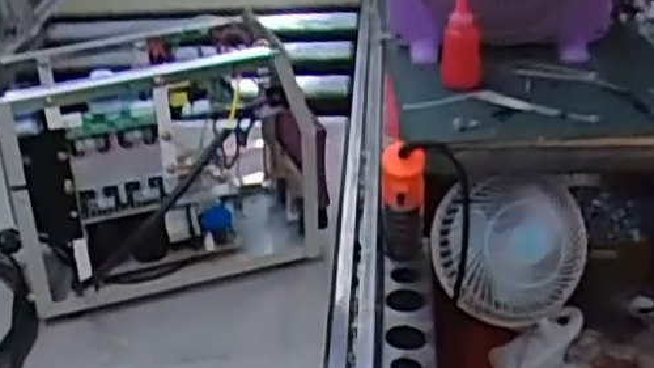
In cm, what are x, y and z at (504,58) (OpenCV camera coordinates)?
(23.5, -16.8, 124.5)

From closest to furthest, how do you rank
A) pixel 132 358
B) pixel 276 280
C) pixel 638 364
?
pixel 132 358 → pixel 276 280 → pixel 638 364

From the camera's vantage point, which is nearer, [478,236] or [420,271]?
[420,271]

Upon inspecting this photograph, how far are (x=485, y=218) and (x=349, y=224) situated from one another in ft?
0.891

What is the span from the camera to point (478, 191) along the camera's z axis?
121.2 centimetres

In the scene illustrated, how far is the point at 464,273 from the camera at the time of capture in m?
1.230

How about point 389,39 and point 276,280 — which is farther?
point 389,39

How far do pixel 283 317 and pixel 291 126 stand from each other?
8.37 inches

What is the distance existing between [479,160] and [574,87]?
0.624ft

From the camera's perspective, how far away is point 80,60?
3.287ft

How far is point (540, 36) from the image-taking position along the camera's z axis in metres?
1.254

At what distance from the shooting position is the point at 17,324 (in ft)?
2.926

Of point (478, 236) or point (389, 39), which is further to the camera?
point (389, 39)

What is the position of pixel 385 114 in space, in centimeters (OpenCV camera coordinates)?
(7.3, -8.7, 116.6)

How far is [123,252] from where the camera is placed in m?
0.919

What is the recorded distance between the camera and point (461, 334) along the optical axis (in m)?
1.380

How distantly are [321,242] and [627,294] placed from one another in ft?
2.150

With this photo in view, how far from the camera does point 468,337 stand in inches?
54.98

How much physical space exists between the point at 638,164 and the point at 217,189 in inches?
20.81

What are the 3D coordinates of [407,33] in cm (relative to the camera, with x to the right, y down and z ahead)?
(12.9, -24.2, 149.0)

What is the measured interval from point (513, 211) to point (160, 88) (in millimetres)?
576

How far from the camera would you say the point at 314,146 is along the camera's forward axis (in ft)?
3.039

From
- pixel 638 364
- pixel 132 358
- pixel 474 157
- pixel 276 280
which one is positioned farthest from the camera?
pixel 638 364
